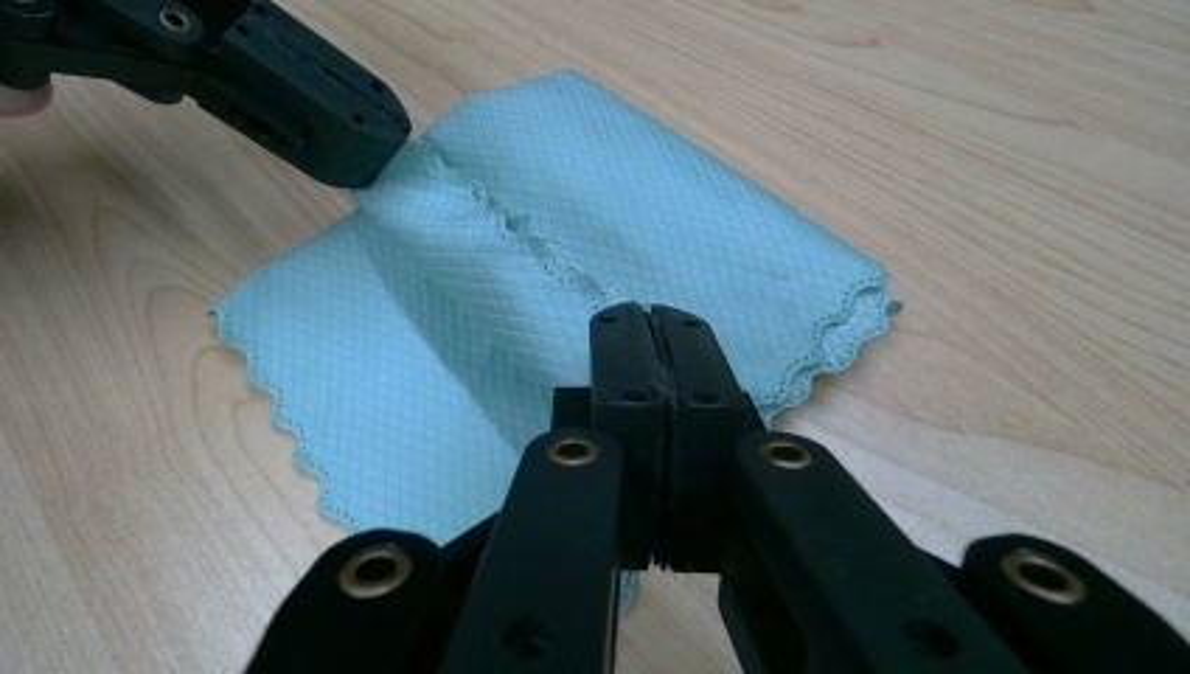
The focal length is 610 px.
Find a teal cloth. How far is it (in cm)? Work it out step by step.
Position in the image: (551, 212)
Endpoints: (271, 392), (771, 197)
Size in the image = sqrt((771 - 271)^2 + (392 - 197)^2) = 537 px
Actual size: about 13.3 cm
Depth = focal length * actual size / size in the image = 610 * 13.3 / 537 = 15.1 cm
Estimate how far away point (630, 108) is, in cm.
17.3
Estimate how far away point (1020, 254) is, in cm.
16.0
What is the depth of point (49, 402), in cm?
15.5
